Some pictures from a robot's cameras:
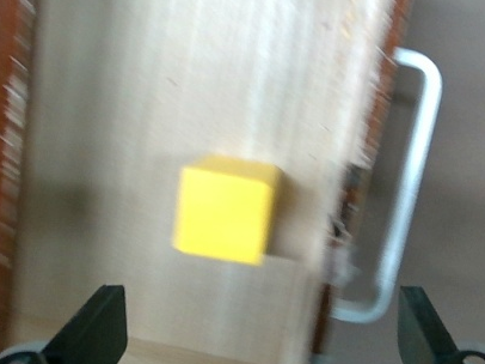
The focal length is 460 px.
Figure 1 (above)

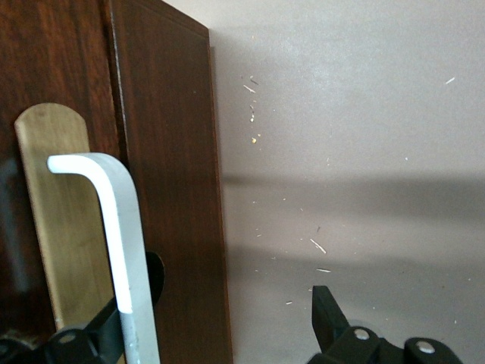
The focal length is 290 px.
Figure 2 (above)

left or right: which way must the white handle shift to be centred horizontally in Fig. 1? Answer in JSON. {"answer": "left"}
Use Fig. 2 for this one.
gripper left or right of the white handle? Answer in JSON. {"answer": "right"}
